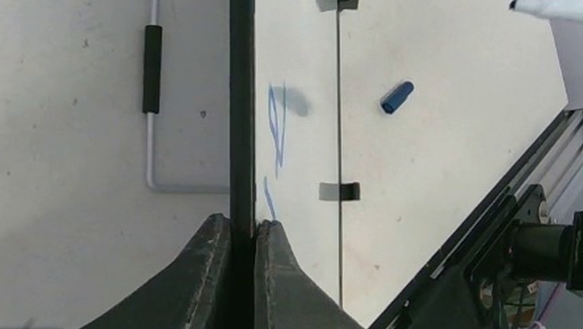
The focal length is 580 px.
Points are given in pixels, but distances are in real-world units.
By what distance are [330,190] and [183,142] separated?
13.8 centimetres

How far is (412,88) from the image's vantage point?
526 millimetres

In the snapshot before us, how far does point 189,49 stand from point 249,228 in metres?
0.252

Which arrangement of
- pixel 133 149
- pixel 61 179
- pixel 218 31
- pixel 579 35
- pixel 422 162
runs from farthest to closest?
1. pixel 579 35
2. pixel 422 162
3. pixel 218 31
4. pixel 133 149
5. pixel 61 179

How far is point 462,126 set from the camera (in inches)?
23.42

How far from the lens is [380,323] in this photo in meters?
0.488

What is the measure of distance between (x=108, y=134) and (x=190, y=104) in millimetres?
60

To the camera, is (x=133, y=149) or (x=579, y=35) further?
(x=579, y=35)

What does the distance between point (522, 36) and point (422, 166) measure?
27.3 centimetres

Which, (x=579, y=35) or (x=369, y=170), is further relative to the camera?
(x=579, y=35)

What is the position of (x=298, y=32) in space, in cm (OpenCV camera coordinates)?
(0.4, -9.9, 43.1)

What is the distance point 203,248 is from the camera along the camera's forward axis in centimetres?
11.7

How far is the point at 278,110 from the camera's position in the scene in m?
0.413

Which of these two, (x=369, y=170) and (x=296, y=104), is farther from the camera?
(x=369, y=170)

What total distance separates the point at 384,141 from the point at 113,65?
0.256 meters

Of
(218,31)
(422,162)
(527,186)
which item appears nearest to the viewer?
(218,31)

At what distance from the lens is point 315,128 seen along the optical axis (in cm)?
44.0

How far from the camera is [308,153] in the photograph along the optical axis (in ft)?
1.422

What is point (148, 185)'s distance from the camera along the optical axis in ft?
1.100

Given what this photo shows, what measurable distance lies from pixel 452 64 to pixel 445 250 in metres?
0.185

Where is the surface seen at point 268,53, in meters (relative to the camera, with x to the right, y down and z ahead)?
(-0.016, -0.079, 0.408)

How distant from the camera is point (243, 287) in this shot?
0.124 meters

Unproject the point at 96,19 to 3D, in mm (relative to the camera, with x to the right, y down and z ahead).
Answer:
(-110, -82, 318)
